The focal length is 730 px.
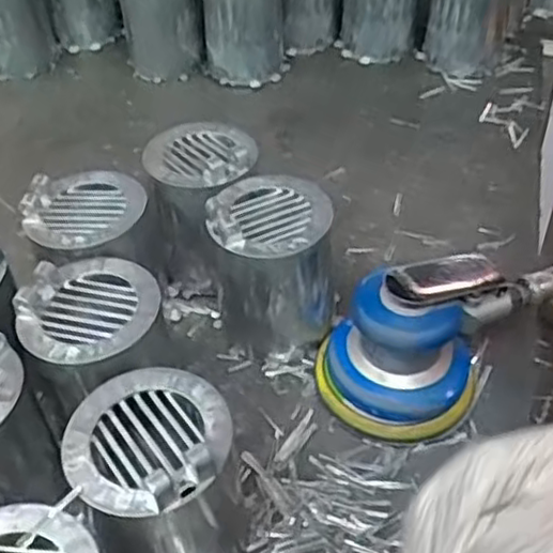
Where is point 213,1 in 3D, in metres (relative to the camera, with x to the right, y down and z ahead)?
(-0.071, -0.308, 0.813)

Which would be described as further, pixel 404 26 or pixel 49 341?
pixel 404 26

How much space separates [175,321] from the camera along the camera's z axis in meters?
0.595

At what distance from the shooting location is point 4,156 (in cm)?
77.4

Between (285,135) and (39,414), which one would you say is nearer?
(39,414)

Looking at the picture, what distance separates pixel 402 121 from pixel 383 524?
0.472 meters

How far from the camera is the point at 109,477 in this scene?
371mm

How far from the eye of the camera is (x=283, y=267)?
0.495m

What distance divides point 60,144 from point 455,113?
439mm

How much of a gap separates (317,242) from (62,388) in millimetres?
186

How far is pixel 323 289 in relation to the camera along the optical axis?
53.4 centimetres

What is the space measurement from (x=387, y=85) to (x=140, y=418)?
622 millimetres

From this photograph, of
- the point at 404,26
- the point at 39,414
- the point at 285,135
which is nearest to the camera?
the point at 39,414

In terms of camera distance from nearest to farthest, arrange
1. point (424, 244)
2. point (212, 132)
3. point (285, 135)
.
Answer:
point (212, 132), point (424, 244), point (285, 135)

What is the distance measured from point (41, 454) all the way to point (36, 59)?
59.7cm

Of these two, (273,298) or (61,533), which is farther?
(273,298)

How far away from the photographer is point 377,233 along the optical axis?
66.1 centimetres

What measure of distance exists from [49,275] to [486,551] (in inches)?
13.88

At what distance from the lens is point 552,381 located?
1568 millimetres

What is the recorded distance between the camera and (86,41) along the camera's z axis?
0.942 metres

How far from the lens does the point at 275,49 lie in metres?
0.885

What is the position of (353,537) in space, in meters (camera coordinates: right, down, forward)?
(0.048, 0.161, 0.457)

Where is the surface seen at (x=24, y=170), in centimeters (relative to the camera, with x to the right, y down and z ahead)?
(-26.3, -11.0, 76.0)
